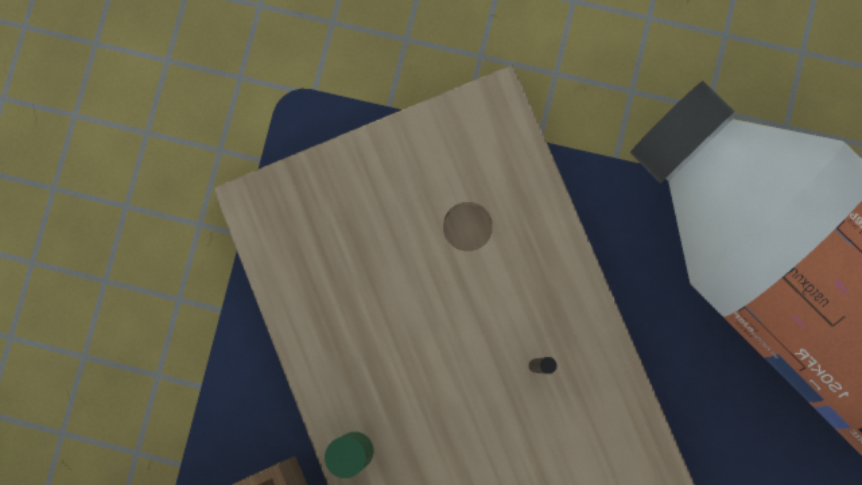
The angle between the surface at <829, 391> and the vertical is 26°.
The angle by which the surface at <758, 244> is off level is 30°.
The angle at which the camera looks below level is 83°.
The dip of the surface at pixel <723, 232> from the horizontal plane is 51°.
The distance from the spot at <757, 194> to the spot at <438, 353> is 11 centimetres.
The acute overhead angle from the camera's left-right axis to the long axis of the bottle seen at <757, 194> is 46°.
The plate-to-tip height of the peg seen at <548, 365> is 6 centimetres.
